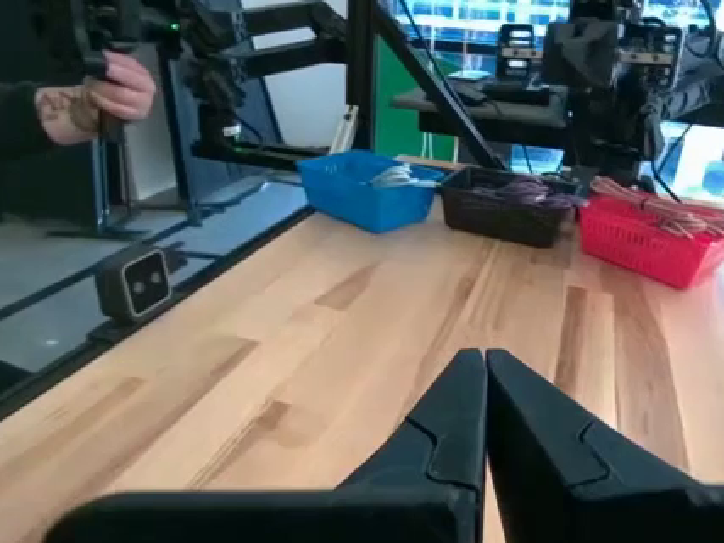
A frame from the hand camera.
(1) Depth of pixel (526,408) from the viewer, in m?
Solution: That's 0.075 metres.
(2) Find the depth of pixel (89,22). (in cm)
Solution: 67.8 centimetres.
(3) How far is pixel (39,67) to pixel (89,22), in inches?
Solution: Approximately 83.6 inches.
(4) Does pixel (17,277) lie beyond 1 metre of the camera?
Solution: Yes.
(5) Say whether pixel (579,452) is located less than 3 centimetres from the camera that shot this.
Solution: No.
